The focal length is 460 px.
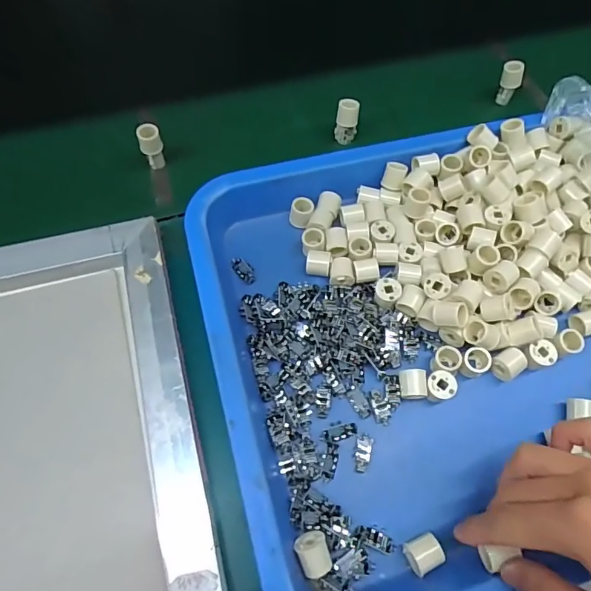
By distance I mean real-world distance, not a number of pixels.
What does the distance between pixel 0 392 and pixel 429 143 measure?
44.9 centimetres

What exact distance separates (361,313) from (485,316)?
91 mm

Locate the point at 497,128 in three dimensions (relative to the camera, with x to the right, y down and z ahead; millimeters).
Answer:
(180, -149, 408)

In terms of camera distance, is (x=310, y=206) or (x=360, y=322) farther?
(x=310, y=206)

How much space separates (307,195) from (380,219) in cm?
6.8

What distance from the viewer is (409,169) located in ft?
1.32

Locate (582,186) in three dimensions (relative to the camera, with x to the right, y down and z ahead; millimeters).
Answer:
(241, -92, 385)

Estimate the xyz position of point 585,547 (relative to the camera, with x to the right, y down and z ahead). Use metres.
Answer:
(0.133, 0.116, 0.210)

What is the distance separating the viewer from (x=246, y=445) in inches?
11.47

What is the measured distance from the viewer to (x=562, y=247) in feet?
1.16

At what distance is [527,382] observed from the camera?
345mm

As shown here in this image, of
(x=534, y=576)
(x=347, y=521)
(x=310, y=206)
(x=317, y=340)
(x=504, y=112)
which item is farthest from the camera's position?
(x=504, y=112)

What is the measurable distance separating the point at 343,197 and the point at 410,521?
0.859 ft

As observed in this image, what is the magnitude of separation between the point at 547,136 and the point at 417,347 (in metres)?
0.24

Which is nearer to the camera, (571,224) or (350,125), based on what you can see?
(571,224)

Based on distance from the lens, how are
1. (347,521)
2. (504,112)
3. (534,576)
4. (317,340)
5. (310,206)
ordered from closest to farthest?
(534,576), (347,521), (317,340), (310,206), (504,112)

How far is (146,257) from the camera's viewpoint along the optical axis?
0.36 m

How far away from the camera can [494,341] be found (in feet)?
1.09

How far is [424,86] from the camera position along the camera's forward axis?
53.5cm

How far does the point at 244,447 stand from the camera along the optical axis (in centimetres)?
29.0

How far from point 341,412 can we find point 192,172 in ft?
0.90

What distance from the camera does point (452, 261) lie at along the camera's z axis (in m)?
0.36

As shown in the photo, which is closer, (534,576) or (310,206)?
(534,576)
